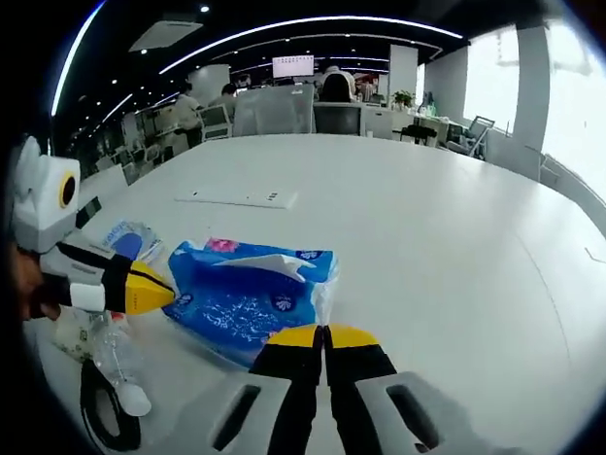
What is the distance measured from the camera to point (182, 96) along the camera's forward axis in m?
2.335

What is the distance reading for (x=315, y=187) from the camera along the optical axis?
0.408m

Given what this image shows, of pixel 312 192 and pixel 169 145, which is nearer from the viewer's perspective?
pixel 312 192

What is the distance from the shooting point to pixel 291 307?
0.132 metres

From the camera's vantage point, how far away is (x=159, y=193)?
1.549 ft

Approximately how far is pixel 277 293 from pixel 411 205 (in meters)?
0.307

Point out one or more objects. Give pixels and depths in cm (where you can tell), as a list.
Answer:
- blue-and-white wipes pack (127, 239)
- clear plastic bag (99, 338)
- white power strip (237, 197): 39.3 cm

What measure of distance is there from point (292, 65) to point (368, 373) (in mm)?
3344

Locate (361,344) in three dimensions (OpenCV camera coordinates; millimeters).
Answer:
(26, 54, 81)

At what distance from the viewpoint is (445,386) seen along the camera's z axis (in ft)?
0.347

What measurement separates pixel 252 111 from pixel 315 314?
117.5 cm

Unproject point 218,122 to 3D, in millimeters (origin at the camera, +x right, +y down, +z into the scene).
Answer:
(-1208, -1486, 2457)

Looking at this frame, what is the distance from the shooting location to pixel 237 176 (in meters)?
0.490

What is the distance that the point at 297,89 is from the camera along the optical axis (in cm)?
91.4

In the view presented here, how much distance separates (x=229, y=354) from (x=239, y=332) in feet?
0.072

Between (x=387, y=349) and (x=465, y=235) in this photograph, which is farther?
(x=465, y=235)

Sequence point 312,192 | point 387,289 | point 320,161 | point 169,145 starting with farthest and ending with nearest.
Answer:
point 169,145 → point 320,161 → point 312,192 → point 387,289

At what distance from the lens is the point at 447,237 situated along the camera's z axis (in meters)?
0.261
